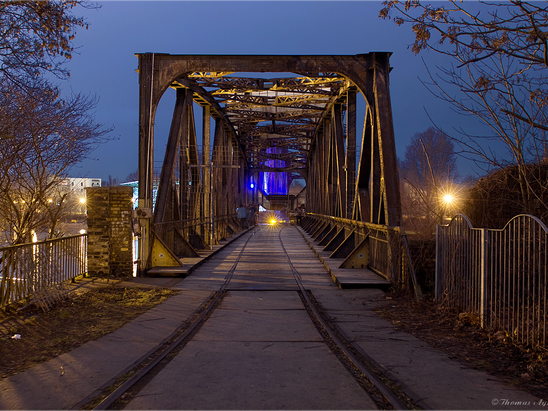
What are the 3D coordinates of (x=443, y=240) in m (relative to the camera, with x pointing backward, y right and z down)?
(-7.64, 2.93, 0.61)

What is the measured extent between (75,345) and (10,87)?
520 cm

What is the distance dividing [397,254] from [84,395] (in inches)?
277

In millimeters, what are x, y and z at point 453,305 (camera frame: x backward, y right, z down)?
(-6945, 2822, 1566)

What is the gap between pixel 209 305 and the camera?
26.2ft

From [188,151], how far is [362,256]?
834 centimetres

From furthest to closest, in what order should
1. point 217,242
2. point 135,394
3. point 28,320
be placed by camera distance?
point 217,242, point 28,320, point 135,394

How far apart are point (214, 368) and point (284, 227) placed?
40.8 m

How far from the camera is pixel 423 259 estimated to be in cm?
880

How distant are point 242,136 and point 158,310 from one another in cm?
3198

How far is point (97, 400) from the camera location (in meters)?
3.72

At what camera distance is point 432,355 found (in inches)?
203

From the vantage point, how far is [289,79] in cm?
1689

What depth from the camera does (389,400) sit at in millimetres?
3691

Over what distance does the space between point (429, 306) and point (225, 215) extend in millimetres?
18957

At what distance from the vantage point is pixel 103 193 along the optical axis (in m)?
10.6

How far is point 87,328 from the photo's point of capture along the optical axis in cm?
634

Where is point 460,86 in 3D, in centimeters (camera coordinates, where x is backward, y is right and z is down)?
(-636, 268, -171)

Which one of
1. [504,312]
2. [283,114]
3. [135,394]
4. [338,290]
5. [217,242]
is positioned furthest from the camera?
[283,114]

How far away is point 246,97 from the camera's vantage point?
22.6m

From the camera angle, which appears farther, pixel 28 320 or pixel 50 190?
pixel 50 190

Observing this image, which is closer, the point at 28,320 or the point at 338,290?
the point at 28,320

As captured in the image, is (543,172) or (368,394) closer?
(368,394)
